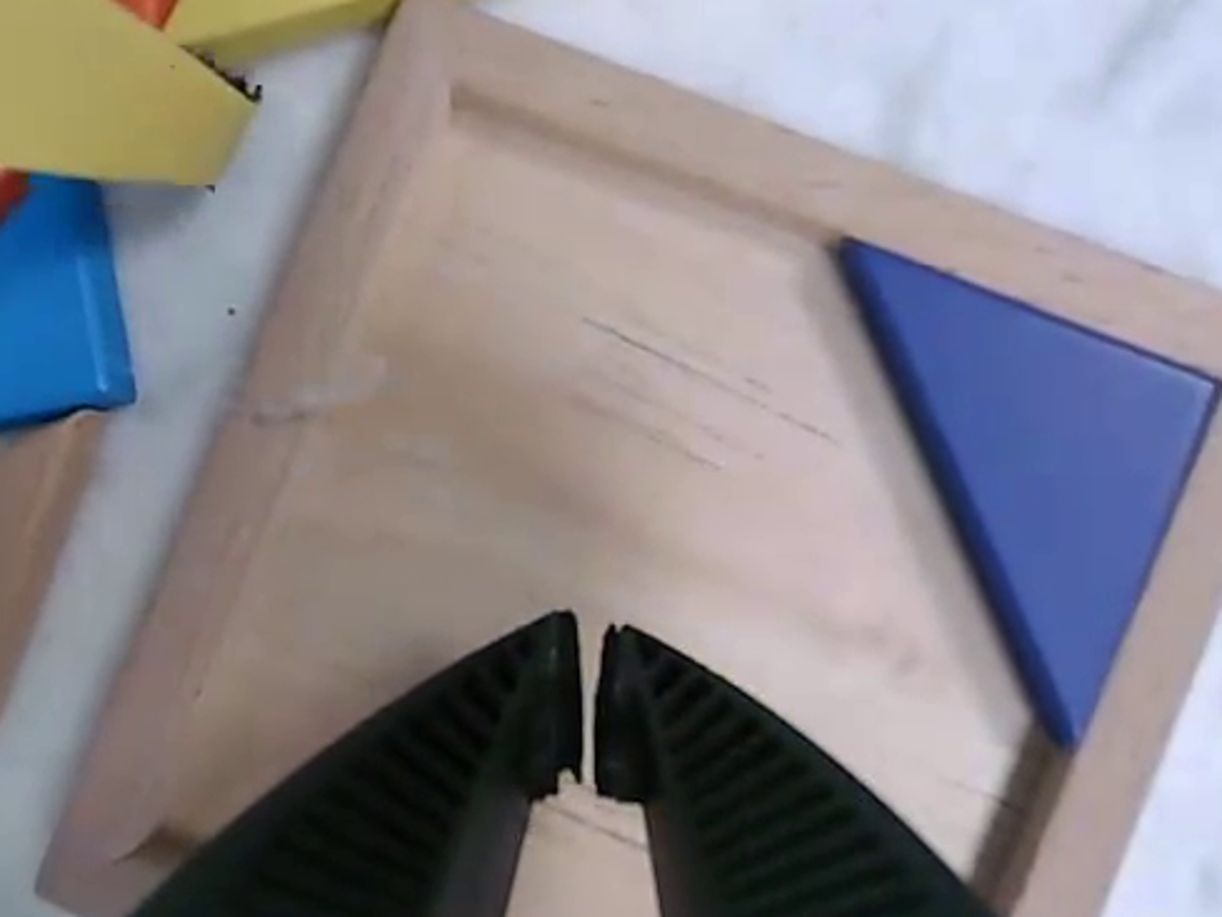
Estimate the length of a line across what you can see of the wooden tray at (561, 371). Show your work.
Physical span ≈ 12.1 cm
Edges: (219, 435), (1144, 794)
Span in the image = √((1144 - 219)² + (794 - 435)²) = 992 px
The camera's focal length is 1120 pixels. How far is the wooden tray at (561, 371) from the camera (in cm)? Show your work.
Distance = focal length × physical span / span in the image = 1120 × 12.1 / 992 = 13.7 cm
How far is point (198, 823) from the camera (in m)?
0.141
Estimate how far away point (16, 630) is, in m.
0.139
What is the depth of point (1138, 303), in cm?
13.5
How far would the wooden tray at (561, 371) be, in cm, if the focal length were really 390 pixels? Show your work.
Distance = focal length × physical span / span in the image = 390 × 12.1 / 992 = 4.8 cm
